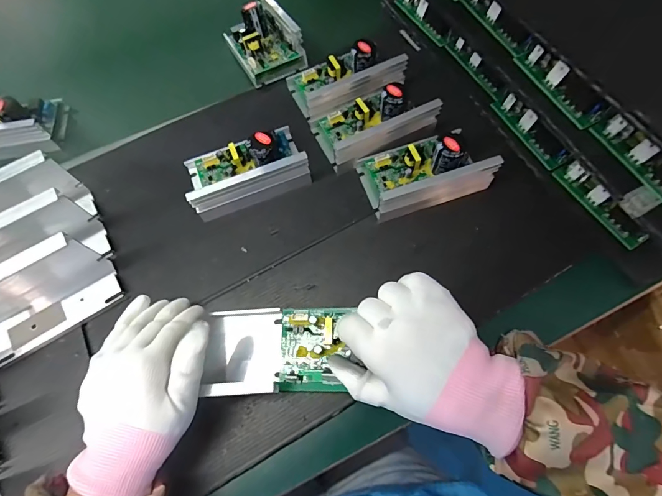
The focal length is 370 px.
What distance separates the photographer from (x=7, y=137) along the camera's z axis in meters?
0.442

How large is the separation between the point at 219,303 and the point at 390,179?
224mm

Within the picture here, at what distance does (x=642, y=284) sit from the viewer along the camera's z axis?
0.362 m

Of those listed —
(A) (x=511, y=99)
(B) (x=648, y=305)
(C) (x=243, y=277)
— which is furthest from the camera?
(B) (x=648, y=305)

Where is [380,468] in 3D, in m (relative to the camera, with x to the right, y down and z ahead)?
(0.061, 0.273, 0.453)

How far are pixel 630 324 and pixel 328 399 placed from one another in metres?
0.492

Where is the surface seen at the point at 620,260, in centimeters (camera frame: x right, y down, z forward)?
(29.2, 1.2, 36.9)

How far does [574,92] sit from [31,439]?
0.615m

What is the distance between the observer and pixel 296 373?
1.081 feet

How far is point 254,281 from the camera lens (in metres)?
0.380

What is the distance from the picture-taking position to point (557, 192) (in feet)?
1.321

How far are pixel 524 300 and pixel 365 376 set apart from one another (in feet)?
0.647

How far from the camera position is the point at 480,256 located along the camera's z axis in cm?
38.7

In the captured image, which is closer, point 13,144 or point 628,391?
point 628,391

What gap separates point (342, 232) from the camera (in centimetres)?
39.7

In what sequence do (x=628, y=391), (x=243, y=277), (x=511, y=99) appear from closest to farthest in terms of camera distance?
(x=628, y=391), (x=243, y=277), (x=511, y=99)

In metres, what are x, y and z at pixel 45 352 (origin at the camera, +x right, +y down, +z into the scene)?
(-0.281, 0.103, 0.361)

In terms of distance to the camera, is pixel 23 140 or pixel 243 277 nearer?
pixel 243 277

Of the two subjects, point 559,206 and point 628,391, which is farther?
point 559,206

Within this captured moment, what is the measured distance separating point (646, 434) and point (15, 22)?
88.4cm

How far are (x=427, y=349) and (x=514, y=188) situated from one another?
0.258 meters

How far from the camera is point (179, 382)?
0.271 metres

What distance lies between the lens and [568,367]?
0.246 meters
